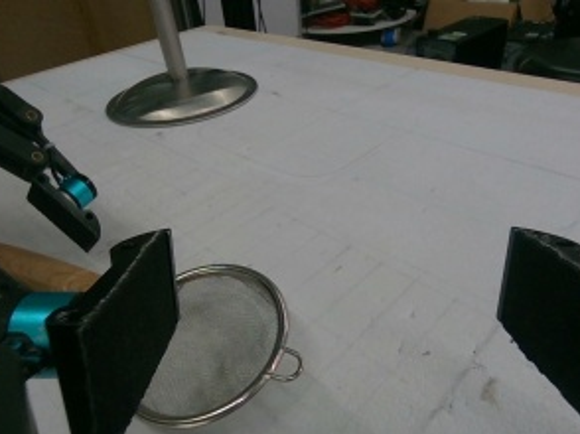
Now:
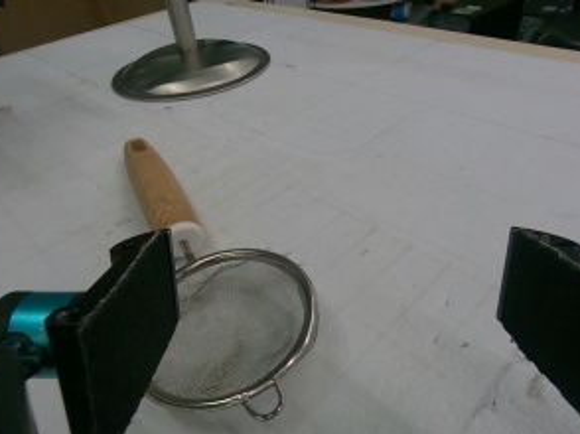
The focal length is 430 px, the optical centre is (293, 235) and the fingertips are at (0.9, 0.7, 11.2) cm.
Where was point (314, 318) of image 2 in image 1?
[288, 330]
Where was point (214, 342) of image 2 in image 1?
[194, 357]
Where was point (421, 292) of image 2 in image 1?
[389, 305]
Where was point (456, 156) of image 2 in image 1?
[428, 178]
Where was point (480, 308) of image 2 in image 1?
[442, 319]
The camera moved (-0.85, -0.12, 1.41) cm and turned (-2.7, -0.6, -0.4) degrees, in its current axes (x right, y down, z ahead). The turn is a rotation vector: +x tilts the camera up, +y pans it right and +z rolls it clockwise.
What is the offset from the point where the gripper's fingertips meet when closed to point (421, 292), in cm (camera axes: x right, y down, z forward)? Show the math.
Same point in image 1: (389, 305)
Lens distortion: small
Without the rotation = (389, 305) rotated by (2.7, 0.6, 0.4) degrees = (393, 285)
Shift in x = 393 - 421 = -28 px
Pixels from centre = 393 - 293 = 100 px
Depth = (focal length × move right - pixels from centre × move ahead) / shift = (430 × (-0.85) - 100 × 1.41) / (-28) = (-365.5 - 141) / (-28) = -506.5 / (-28) = 18.1 cm
Right of the camera = (x - centre x) × depth / focal length = (421 - 293) × 18.1 / 430 = 5.4 cm
Down from the camera = (y - centre y) × depth / focal length = (292 - 235) × 18.1 / 430 = 2.4 cm
From the fingertips = (right, down, depth) - fingertips = (5.4, 2.4, 18.1) - (0.9, 0.7, 11.2) = (4.5, 1.7, 6.9) cm
Between the fingers? no
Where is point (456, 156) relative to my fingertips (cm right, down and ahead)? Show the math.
Same point in image 1: (428, 178)
Lens distortion: small
Without the rotation = (428, 178) rotated by (2.7, 0.6, 0.4) degrees = (434, 158)
Shift in x = 434 - 456 = -22 px
Pixels from centre = 434 - 293 = 141 px
Depth = (focal length × move right - pixels from centre × move ahead) / shift = (430 × (-0.85) - 141 × 1.41) / (-22) = (-365.5 - 198.81) / (-22) = -564.31 / (-22) = 25.7 cm
Right of the camera = (x - centre x) × depth / focal length = (456 - 293) × 25.7 / 430 = 9.7 cm
Down from the camera = (y - centre y) × depth / focal length = (156 - 235) × 25.7 / 430 = -4.7 cm
From the fingertips = (right, down, depth) - fingertips = (9.7, -4.7, 25.7) - (0.9, 0.7, 11.2) = (8.8, -5.4, 14.5) cm
Between the fingers? no
